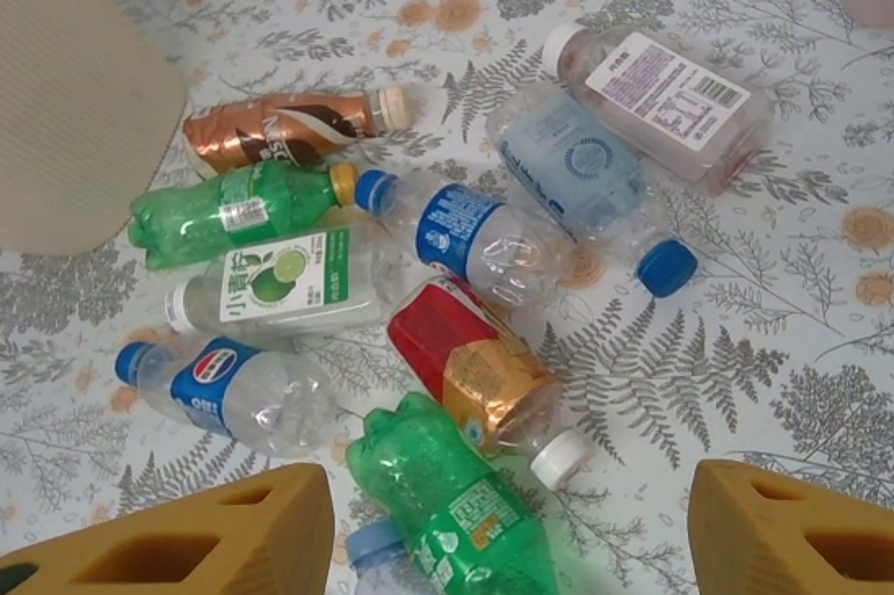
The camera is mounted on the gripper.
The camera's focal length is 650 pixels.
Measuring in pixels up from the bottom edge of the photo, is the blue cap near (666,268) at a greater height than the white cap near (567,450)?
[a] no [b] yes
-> b
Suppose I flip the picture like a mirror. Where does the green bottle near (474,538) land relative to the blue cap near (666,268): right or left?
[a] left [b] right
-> b
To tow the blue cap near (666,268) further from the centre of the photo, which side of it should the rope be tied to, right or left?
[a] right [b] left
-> a
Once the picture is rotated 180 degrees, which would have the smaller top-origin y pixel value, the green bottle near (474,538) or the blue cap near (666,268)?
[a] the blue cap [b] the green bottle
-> b
